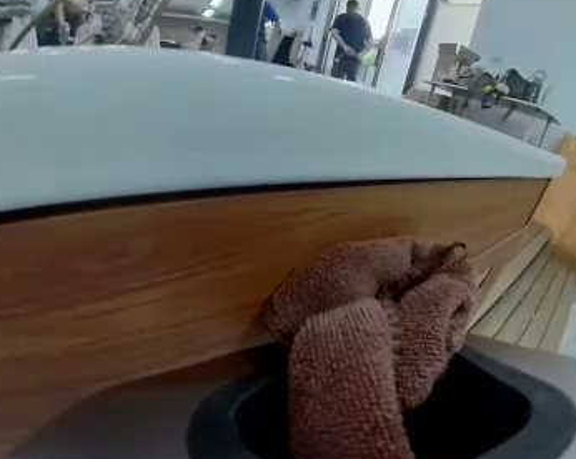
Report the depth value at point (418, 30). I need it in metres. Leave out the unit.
2.537
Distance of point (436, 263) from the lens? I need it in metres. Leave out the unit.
0.088
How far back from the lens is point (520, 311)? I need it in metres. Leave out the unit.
0.775
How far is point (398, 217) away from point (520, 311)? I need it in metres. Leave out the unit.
1.227
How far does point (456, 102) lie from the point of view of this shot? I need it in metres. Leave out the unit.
1.798
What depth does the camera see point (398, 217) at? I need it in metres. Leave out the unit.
0.099
